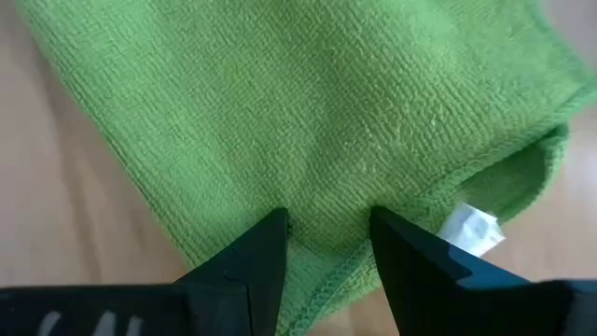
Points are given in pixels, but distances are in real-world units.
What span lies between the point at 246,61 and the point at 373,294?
9.6cm

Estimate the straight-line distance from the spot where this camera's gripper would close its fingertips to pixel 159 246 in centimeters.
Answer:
6.4

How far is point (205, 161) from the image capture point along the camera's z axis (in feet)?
0.35

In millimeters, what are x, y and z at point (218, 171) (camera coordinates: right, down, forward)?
(-30, 1, 106)

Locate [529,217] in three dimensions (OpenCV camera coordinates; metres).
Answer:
(0.081, 0.018, 0.108)

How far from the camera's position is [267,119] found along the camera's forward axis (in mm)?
106

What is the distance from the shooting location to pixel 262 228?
0.09 m

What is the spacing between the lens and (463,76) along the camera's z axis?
10.4 cm

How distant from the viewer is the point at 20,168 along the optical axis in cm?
10.8

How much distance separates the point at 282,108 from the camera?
106 mm

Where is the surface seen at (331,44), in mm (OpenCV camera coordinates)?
(9, -43, 104)

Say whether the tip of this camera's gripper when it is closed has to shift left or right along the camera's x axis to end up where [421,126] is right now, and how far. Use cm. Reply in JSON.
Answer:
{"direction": "right", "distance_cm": 2.9}

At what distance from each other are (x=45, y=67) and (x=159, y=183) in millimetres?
60

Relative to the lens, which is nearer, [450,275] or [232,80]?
[450,275]

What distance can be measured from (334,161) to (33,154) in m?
0.11

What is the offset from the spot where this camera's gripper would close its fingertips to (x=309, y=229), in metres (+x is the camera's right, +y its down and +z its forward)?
(-0.009, 0.003, -0.004)

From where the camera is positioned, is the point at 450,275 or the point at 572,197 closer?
the point at 450,275

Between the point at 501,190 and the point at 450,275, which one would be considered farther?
the point at 501,190

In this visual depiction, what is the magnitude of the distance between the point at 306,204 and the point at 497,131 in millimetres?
69

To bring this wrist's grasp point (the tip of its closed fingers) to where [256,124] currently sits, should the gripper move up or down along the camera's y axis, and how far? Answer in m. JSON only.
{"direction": "up", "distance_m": 0.034}

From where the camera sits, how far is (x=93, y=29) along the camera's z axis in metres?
0.10

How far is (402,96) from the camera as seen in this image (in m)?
0.10

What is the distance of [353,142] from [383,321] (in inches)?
2.63

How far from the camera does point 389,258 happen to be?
0.09 m

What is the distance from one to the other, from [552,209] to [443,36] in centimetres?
7.4
